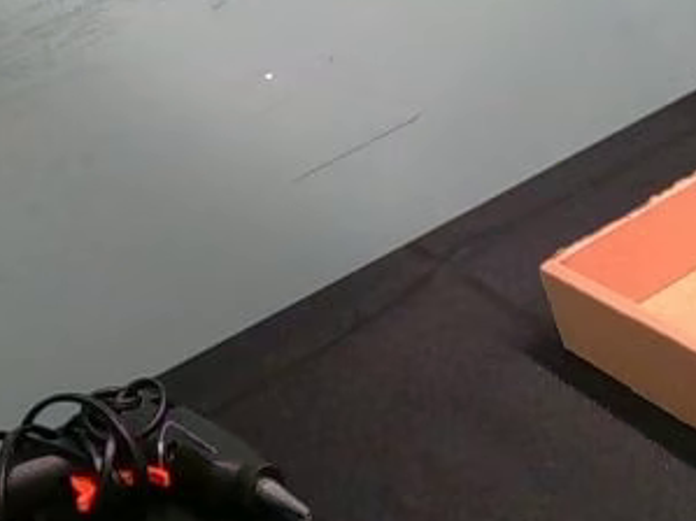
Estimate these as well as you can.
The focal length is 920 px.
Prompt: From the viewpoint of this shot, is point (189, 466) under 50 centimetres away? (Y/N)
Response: Y.

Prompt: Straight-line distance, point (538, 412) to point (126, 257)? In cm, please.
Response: 44.6

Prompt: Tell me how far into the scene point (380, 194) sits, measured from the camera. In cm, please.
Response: 78.6

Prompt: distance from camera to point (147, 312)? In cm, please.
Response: 74.0

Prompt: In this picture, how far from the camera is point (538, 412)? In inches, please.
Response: 13.7

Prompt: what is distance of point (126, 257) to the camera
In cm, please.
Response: 71.6

